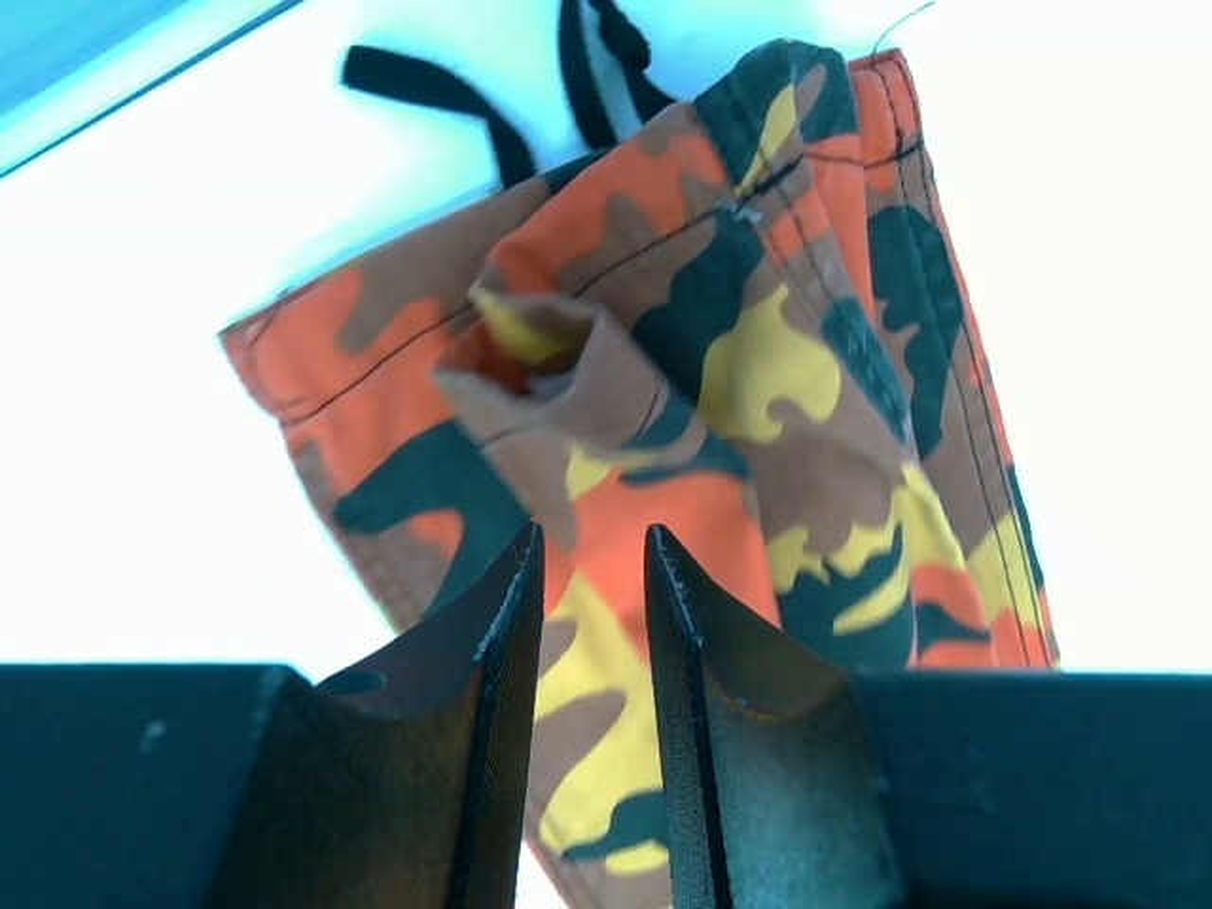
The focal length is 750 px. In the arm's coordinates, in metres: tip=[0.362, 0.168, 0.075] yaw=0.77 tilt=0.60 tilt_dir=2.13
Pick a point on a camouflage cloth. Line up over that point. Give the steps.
Camouflage cloth: pixel (705, 330)
Where the gripper would land: (568, 482)
Offset right in the picture ≈ 0.031 m
Offset up in the picture ≈ 0.039 m
Picture right, in the arm's axes = (cos(yaw), sin(yaw)) = (cos(0.77), sin(0.77)) = (0.718, 0.696)
Picture up, in the arm's axes = (-sin(yaw), cos(yaw)) = (-0.696, 0.718)
Move = offset right × picture right + offset up × picture up = 0.031 × (0.718, 0.696) + 0.039 × (-0.696, 0.718) = (-0.005, 0.050) m
New position = tip + move = (0.362, 0.168) + (-0.005, 0.050) = (0.357, 0.218) m
Distance to move = √((-0.005)² + 0.050²) = 0.050 m
Lined up to begin with (within 0.02 m)? 0.050 ≥ 0.02, so no
